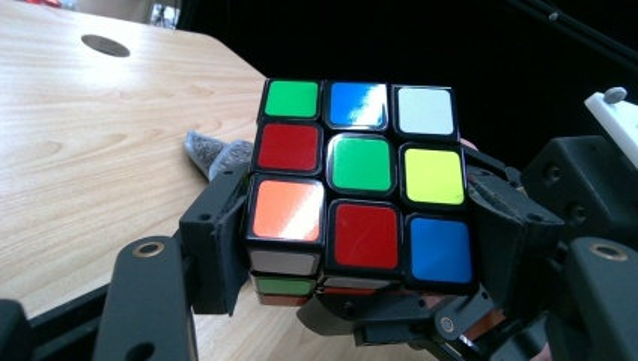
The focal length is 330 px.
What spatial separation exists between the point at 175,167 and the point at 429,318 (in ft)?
0.793

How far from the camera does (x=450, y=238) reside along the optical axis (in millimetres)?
83

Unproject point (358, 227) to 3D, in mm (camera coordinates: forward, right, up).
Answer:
(83, 10, -12)

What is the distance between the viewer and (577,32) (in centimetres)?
87.9

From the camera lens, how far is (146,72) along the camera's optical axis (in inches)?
15.03

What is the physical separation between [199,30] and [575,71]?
1348 millimetres

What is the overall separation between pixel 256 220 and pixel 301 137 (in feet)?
0.087

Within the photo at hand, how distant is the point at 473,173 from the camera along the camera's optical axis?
0.098 meters

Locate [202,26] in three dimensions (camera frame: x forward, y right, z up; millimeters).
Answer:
(1361, -487, 647)

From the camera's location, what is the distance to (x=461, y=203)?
8.6cm

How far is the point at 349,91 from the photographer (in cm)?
9.9

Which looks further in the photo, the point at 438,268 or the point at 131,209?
the point at 131,209

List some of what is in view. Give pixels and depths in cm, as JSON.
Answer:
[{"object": "cube", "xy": [361, 184], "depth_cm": 8.7}, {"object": "grey cloth", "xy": [221, 154], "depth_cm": 26.2}]

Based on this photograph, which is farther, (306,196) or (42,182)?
(42,182)

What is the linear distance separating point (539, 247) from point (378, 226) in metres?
0.035

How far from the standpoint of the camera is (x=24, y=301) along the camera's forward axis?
0.508ft

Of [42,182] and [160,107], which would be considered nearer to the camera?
[42,182]

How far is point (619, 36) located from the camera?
853mm
